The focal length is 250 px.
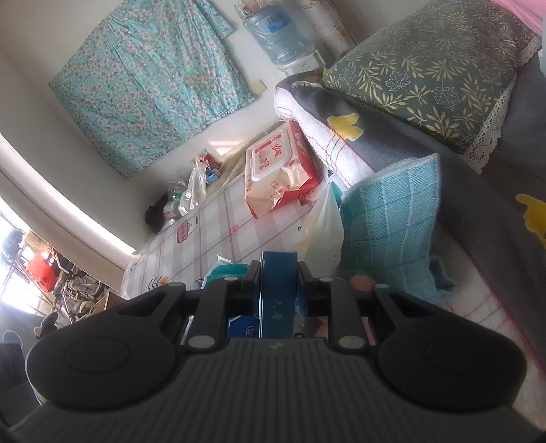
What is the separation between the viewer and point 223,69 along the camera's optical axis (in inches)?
59.54

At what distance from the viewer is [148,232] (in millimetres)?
1799

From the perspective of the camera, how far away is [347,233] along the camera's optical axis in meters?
0.25

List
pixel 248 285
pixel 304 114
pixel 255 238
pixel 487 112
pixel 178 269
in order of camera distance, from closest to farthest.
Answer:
pixel 248 285 < pixel 487 112 < pixel 304 114 < pixel 255 238 < pixel 178 269

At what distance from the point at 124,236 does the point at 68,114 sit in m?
1.10

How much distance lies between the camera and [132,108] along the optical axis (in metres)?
1.53

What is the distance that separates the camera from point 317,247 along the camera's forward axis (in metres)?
0.22

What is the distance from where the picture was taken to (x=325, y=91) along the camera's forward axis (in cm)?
36.1

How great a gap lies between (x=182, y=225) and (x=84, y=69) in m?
1.69

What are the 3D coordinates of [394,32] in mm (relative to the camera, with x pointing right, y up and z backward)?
(201, 301, -326)

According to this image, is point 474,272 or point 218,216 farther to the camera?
point 218,216

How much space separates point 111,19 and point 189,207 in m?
1.50

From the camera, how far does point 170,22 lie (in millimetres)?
1233

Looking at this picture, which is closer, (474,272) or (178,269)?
(474,272)

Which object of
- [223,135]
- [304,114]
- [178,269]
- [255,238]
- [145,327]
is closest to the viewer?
[145,327]

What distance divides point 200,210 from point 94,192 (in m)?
1.44

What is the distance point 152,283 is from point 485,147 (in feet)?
2.17

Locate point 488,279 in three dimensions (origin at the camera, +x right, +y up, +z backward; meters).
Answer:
(0.141, -0.047, -0.122)

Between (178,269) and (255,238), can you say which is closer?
(255,238)

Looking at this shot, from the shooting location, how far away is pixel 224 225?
490 millimetres

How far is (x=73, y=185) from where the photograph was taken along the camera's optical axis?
1.33 m

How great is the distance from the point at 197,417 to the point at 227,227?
44.9 cm

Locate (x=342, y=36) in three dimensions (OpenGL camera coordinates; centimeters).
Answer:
(42.0, 109.7, -132.7)
